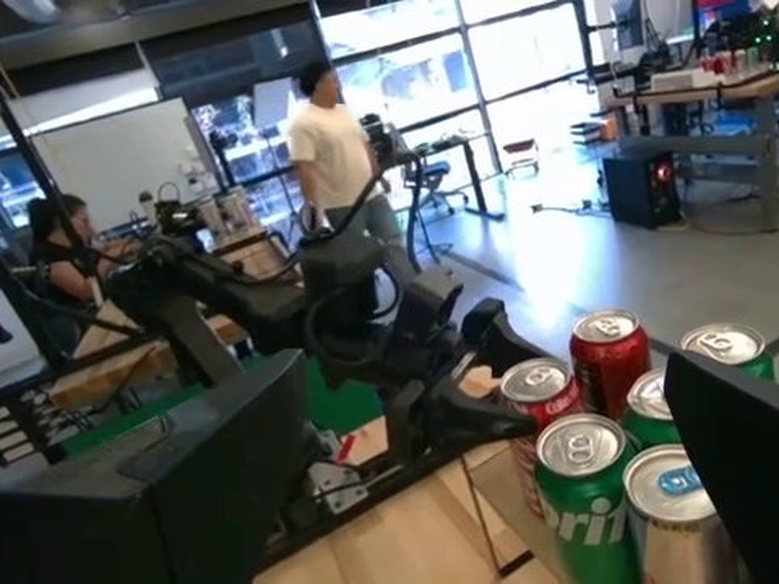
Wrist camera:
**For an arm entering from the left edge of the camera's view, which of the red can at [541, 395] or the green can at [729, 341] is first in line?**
The red can.

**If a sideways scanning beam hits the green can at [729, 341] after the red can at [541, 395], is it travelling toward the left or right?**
Right.

